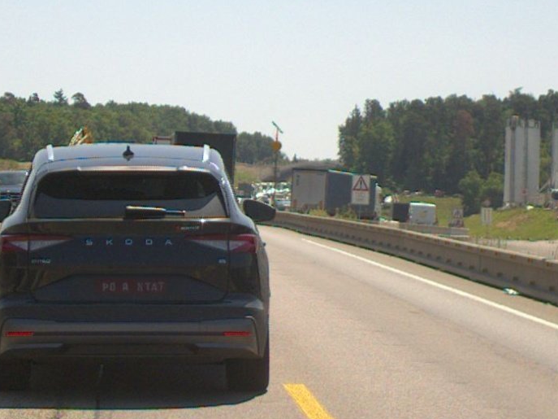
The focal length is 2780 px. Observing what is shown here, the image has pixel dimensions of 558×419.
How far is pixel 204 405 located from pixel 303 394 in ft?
3.77

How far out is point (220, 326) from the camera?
16.5 meters

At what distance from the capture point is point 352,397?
57.6 feet

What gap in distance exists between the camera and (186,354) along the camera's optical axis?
16716mm

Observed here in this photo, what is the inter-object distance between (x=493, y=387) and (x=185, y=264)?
295 cm

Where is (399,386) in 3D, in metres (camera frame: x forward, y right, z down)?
(18.52, 0.79, 1.16)

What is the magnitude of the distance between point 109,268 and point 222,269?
0.68 m

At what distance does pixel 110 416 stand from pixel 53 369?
97cm

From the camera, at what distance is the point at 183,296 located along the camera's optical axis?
1656 centimetres

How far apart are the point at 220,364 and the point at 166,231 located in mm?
864

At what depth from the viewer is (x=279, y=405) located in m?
16.9

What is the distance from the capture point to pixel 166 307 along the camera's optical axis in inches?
651

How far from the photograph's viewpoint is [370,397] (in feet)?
57.6

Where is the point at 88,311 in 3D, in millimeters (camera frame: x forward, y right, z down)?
(16503, -1130, 601)

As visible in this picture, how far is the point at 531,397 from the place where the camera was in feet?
58.8

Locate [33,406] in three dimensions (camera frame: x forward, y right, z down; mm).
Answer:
(16718, -1474, 1176)

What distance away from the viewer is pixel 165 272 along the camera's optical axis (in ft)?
54.2

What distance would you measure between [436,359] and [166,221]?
185 inches
